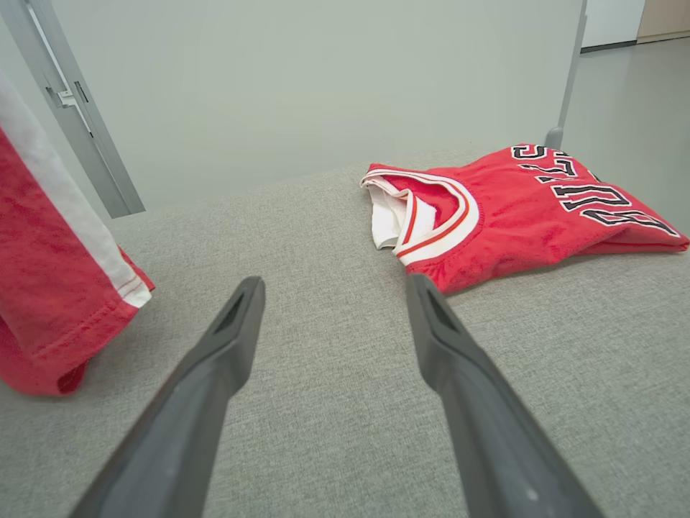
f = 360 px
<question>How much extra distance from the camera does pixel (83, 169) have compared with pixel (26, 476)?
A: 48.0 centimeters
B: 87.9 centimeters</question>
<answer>A</answer>
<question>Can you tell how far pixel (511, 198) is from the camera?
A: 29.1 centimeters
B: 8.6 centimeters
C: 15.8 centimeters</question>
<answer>A</answer>
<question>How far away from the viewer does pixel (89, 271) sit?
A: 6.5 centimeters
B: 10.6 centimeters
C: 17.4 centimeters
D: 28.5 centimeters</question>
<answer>C</answer>
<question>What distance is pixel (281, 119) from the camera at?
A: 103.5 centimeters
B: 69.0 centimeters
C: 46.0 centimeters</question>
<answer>B</answer>
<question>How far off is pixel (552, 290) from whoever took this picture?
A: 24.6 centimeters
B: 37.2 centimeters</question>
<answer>A</answer>
